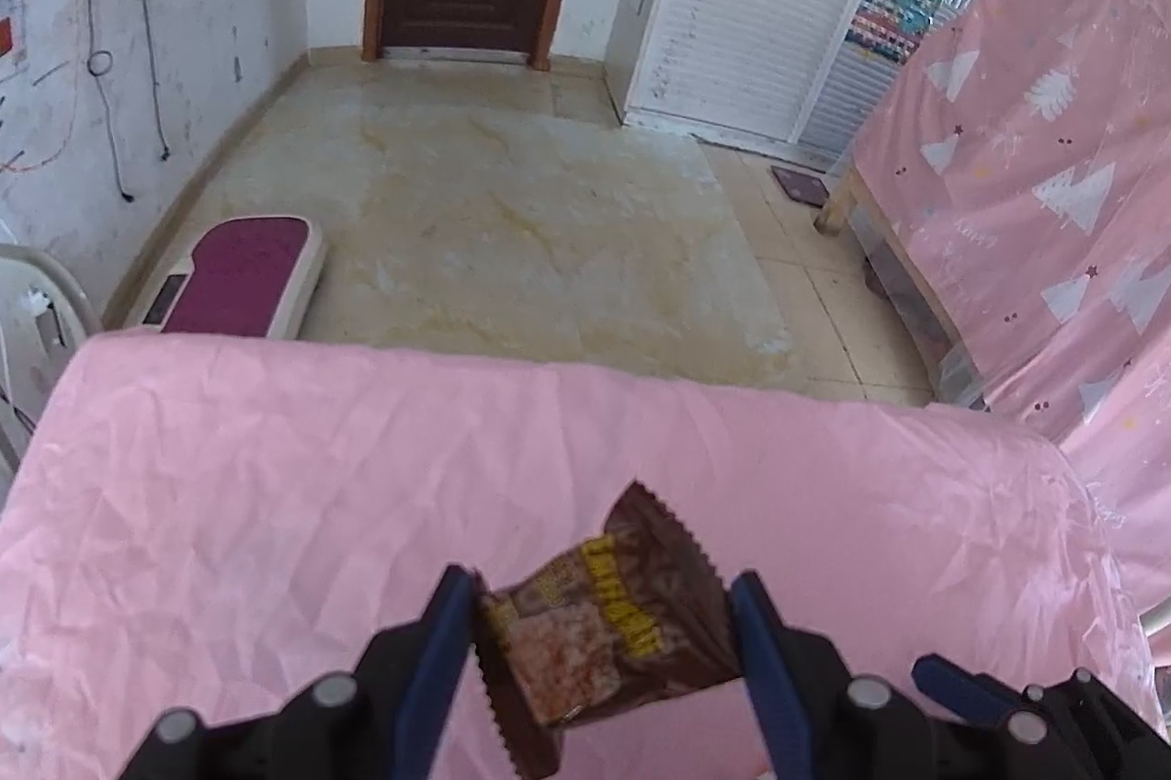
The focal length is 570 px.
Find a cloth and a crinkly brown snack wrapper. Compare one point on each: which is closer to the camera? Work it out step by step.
Cloth: at (221, 514), depth: about 15.9 cm
Crinkly brown snack wrapper: at (619, 626), depth: about 10.6 cm
Depths: 10.6 < 15.9
Closer: crinkly brown snack wrapper
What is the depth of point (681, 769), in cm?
15.3
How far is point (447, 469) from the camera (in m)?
0.190
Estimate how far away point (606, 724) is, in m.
0.157
